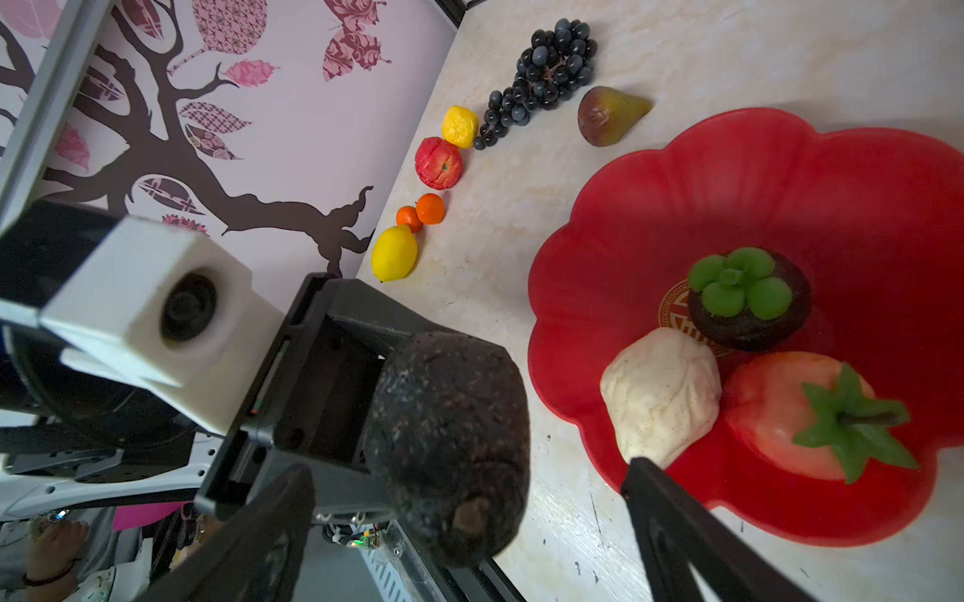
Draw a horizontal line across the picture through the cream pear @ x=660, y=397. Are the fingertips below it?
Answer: yes
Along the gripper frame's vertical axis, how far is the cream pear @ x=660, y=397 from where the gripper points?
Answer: 58 mm down
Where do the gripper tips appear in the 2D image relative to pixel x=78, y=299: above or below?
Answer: below
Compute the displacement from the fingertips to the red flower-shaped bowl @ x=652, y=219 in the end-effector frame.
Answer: 155 mm right; 9 mm up; 225 mm forward
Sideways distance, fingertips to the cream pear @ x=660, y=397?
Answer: 114 mm right
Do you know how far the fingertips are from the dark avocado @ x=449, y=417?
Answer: approx. 21 mm
